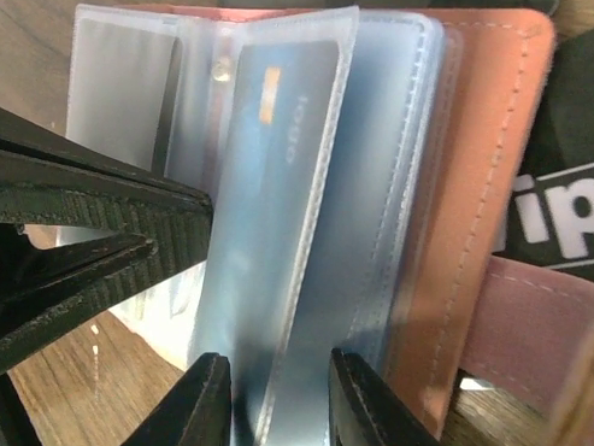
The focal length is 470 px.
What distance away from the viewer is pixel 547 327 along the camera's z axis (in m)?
0.078

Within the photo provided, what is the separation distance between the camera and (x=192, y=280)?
13.0 centimetres

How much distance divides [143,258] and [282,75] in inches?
2.27

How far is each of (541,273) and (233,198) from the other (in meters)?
0.061

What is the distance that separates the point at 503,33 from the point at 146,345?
141mm

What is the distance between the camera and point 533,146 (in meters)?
0.079

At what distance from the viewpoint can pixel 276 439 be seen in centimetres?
9.7

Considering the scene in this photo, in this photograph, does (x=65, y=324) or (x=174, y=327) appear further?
(x=174, y=327)

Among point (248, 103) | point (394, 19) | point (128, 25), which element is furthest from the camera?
point (128, 25)

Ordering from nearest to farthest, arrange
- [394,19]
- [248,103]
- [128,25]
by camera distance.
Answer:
[394,19], [248,103], [128,25]

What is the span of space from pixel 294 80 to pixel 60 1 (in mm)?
160

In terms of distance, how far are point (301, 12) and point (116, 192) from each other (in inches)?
2.35

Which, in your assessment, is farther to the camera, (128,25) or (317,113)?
(128,25)

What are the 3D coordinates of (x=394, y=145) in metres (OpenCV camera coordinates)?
(0.016, -0.013, 0.080)

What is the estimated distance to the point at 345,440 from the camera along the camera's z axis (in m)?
0.082

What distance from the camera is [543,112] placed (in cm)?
7.7

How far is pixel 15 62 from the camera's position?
0.230m

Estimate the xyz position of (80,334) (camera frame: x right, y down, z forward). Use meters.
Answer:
(-0.093, 0.048, 0.196)

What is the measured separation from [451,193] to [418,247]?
0.46 inches

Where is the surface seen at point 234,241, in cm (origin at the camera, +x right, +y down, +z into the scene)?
(-1.4, 0.4, 10.2)

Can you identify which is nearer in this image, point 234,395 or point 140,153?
point 234,395

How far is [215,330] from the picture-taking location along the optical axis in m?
0.105

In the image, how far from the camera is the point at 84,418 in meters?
0.198
